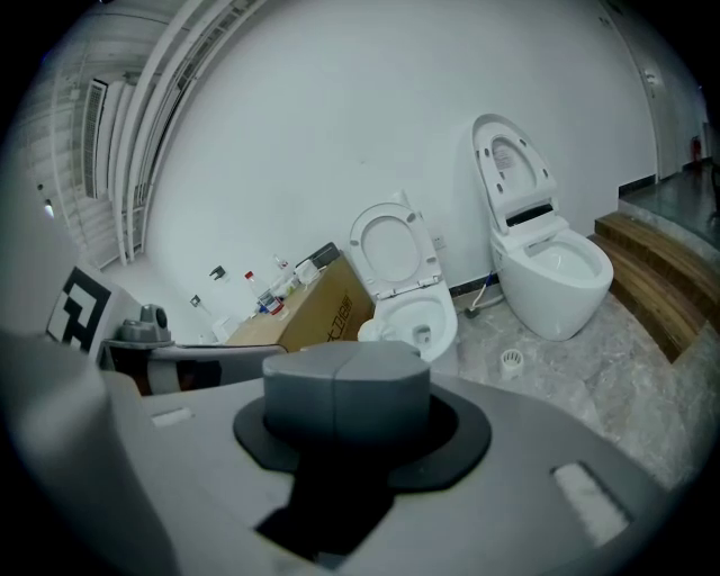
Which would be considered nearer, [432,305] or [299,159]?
[432,305]

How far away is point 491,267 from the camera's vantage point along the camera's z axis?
0.954 metres

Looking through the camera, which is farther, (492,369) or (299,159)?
(299,159)

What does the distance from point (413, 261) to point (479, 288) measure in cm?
68.5

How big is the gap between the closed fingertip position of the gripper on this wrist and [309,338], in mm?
583

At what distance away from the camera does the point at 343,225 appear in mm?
998

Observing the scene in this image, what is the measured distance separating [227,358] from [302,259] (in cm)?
117.8

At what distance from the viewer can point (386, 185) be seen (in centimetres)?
83.6

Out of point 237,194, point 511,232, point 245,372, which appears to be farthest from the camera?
point 237,194

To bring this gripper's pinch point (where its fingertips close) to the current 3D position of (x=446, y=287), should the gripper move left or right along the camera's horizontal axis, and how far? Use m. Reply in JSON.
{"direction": "right", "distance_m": 0.368}

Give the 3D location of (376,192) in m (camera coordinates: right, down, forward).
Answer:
(0.073, -0.509, 0.868)

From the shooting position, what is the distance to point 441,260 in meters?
1.011

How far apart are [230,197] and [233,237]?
1.119 ft

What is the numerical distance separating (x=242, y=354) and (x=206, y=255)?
81.55 inches

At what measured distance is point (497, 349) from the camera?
687 mm

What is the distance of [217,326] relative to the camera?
1.603m

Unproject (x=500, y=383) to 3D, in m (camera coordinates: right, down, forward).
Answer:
(0.604, 0.434, 0.564)

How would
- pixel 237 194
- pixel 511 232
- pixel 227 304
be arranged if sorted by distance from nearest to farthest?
pixel 511 232 → pixel 237 194 → pixel 227 304

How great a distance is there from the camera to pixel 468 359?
739 mm

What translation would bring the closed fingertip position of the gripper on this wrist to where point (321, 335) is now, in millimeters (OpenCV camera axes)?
(-171, 163, 584)

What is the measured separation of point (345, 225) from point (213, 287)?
6.057ft

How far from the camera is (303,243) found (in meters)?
1.115

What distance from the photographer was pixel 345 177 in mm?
847

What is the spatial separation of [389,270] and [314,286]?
357 millimetres

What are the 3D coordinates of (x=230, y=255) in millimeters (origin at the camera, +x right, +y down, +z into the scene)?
(-1230, -268, 1319)

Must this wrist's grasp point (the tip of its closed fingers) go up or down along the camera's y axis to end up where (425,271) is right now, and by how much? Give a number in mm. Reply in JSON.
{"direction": "up", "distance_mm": 111}
